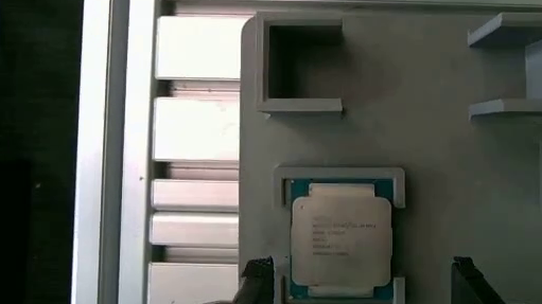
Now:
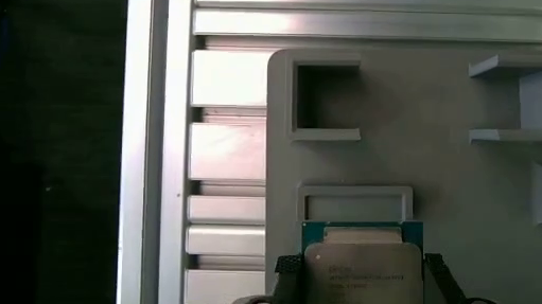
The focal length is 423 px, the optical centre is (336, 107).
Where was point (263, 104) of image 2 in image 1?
[237, 76]
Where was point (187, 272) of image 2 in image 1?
[150, 266]
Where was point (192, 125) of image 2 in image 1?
[157, 99]
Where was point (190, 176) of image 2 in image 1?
[154, 157]
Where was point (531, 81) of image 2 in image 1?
[539, 49]
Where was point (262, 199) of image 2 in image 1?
[235, 183]
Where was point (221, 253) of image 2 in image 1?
[189, 244]
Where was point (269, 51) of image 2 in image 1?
[245, 17]
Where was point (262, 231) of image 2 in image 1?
[235, 219]
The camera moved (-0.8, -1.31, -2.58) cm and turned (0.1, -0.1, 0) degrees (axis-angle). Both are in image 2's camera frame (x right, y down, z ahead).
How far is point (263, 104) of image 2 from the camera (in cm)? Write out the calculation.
Same point in image 1: (237, 76)
Lens distortion: small
Without the rotation = (237, 76) rotated by (-0.1, 0.1, 0) degrees = (238, 77)
Disparity in y = 77 - 104 = -27 px
Pixels from centre = 77 - 107 = -30 px
Depth = (focal length * move down - pixels from centre * move ahead) / disparity = (423 * (-1.31) - (-30) * (-2.58)) / (-27) = (-554.13 - 77.4) / (-27) = -631.53 / (-27) = 23.4 cm
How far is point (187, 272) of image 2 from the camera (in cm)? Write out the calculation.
Same point in image 1: (150, 266)
Lens distortion: small
Without the rotation = (150, 266) rotated by (-0.1, 0.1, 0) degrees = (151, 267)
Disparity in x = 151 - 187 = -36 px
Pixels from centre = 151 - 336 = -185 px
Depth = (focal length * move right - pixels from centre * move ahead) / disparity = (423 * (-0.8) - (-185) * (-2.58)) / (-36) = (-338.4 - 477.3) / (-36) = -815.7 / (-36) = 22.7 cm
